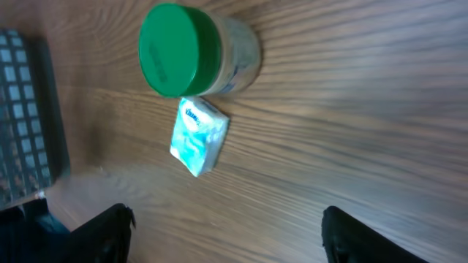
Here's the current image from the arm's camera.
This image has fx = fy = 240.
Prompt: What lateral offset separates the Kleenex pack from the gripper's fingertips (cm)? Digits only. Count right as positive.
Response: -3.3

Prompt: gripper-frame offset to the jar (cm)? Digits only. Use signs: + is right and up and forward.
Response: (-2.2, 5.7, 9.0)

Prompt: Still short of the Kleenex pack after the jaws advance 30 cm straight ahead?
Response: nope

